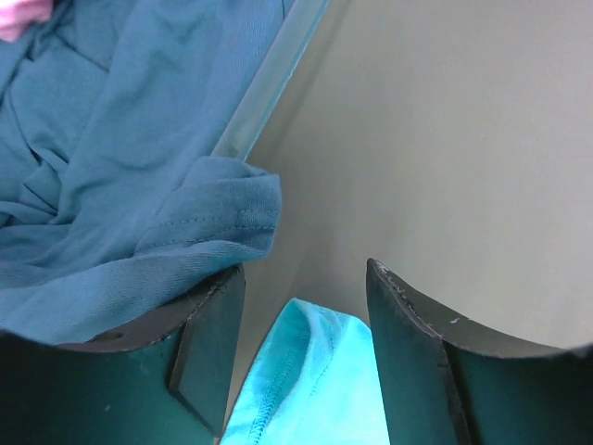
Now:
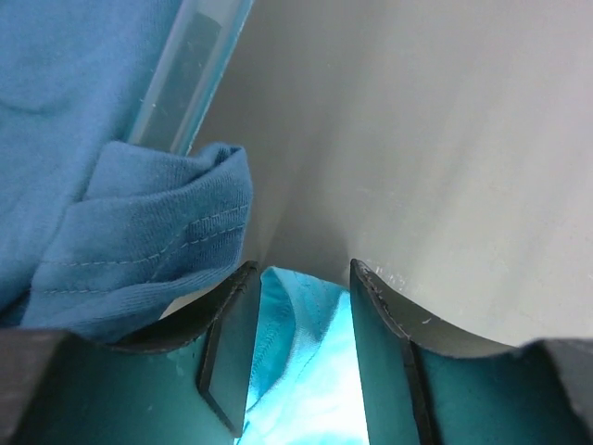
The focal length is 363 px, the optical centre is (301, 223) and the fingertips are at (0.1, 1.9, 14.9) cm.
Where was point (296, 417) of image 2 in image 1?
[311, 433]
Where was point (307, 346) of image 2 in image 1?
[320, 356]
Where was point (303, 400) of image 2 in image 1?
[318, 416]
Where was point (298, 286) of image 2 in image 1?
[315, 312]
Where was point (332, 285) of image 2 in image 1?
[344, 315]
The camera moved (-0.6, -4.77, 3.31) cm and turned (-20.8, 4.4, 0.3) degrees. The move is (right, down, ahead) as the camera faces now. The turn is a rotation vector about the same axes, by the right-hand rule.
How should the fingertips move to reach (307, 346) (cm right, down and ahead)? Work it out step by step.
Match in image 1: (320, 356)
Lens distortion: small
Corrected for the turn = (320, 356) rotated by (20.8, -4.4, -0.3) degrees = (292, 219)
Shift in y = 219 − 346 = -127 px
Pixels from centre = 219 − 223 = -4 px
Depth = (focal length × move down − pixels from centre × move ahead) ÷ shift = (363 × (-4.77) − (-4) × 3.31) ÷ (-127) = (-1731.51 − (-13.24)) ÷ (-127) = -1718.27 ÷ (-127) = 13.5 cm
Right of the camera = (x − centre x) × depth ÷ focal length = (307 − 301) × 13.5 ÷ 363 = 0.2 cm
Down from the camera = (y − centre y) × depth ÷ focal length = (346 − 223) × 13.5 ÷ 363 = 4.6 cm
From the fingertips = (right, down, depth) − fingertips = (0.2, 4.6, 13.5) − (0.1, 1.9, 14.9) = (0.1, 2.7, -1.4) cm
Between the fingers? maybe
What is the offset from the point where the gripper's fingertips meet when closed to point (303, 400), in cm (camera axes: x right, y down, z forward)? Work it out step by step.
Match in image 1: (318, 416)
Lens distortion: small
Corrected for the turn = (318, 416) rotated by (20.8, -4.4, -0.3) degrees = (290, 269)
Shift in y = 269 − 400 = -131 px
Pixels from centre = 269 − 223 = 46 px
Depth = (focal length × move down − pixels from centre × move ahead) ÷ shift = (363 × (-4.77) − 46 × 3.31) ÷ (-131) = (-1731.51 − 152.26) ÷ (-131) = -1883.77 ÷ (-131) = 14.4 cm
Right of the camera = (x − centre x) × depth ÷ focal length = (303 − 301) × 14.4 ÷ 363 = 0.1 cm
Down from the camera = (y − centre y) × depth ÷ focal length = (400 − 223) × 14.4 ÷ 363 = 7.0 cm
From the fingertips = (right, down, depth) − fingertips = (0.1, 7.0, 14.4) − (0.1, 1.9, 14.9) = (0.0, 5.1, -0.5) cm
Between the fingers? no
